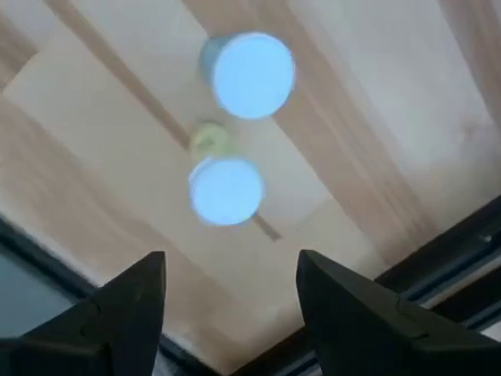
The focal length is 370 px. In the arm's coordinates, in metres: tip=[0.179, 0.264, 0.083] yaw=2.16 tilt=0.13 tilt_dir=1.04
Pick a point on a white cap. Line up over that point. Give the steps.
White cap: pixel (253, 65)
Where the gripper would land: (221, 217)
Error right in the picture ≈ 0.009 m
Error up in the picture ≈ 0.053 m
Picture right, in the arm's axes = (cos(yaw), sin(yaw)) = (cos(2.16), sin(2.16)) = (-0.556, 0.831)
Picture up, in the arm's axes = (-sin(yaw), cos(yaw)) = (-0.831, -0.556)
Move = error right × picture right + error up × picture up = 0.009 × (-0.556, 0.831) + 0.053 × (-0.831, -0.556) = (-0.049, -0.022) m
New position = tip + move = (0.179, 0.264) + (-0.049, -0.022) = (0.130, 0.242) m
Length of the move = √((-0.049)² + (-0.022)²) = 0.054 m
Lined up before moving (within 0.02 m)? 0.054 ≥ 0.02, so no
